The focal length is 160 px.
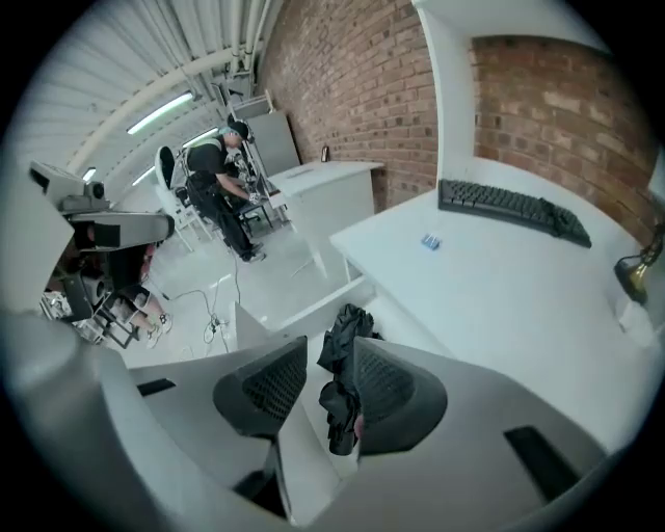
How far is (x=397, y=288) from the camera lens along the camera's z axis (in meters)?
0.20

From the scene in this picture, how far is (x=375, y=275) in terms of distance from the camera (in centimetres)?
21.8

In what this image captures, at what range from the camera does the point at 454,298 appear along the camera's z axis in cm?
16.4

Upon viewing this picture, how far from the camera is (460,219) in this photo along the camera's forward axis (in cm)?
26.9

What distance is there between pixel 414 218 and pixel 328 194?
62.0 cm

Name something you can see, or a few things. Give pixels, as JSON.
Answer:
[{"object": "drawer", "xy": [328, 309]}, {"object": "umbrella", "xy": [342, 390]}]

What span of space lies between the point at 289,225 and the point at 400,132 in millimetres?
1857

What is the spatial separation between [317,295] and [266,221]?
1.98m

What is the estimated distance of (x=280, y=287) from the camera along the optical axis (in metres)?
1.32

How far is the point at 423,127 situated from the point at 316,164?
1048 mm

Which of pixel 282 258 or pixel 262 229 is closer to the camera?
pixel 282 258

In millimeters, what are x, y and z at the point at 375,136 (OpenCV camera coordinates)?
(256, -767, 797)

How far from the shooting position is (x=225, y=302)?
4.221 feet

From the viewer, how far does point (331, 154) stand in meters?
1.31

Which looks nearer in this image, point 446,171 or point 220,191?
point 446,171

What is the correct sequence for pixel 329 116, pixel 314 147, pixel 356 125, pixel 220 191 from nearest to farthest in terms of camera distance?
pixel 356 125, pixel 329 116, pixel 220 191, pixel 314 147

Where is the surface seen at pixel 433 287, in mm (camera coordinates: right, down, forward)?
(130, 33, 183)

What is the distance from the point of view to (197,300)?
1.38 metres
